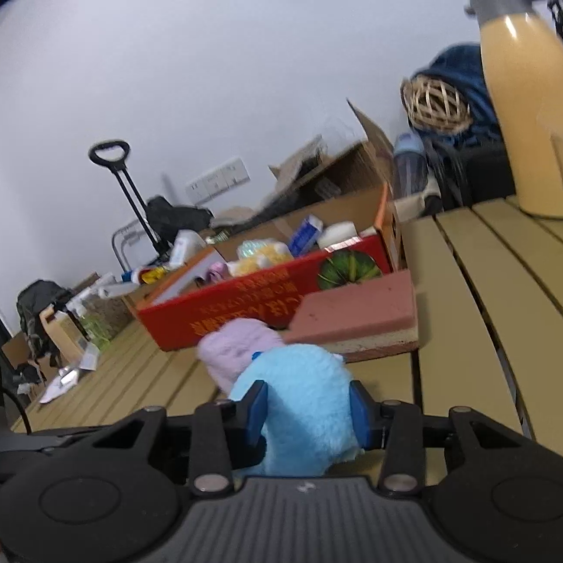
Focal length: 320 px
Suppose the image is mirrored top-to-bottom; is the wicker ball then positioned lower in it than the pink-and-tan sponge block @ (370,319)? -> yes
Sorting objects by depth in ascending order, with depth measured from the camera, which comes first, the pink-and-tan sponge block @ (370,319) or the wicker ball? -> the pink-and-tan sponge block
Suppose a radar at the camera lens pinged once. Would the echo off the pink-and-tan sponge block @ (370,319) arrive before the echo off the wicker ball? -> yes
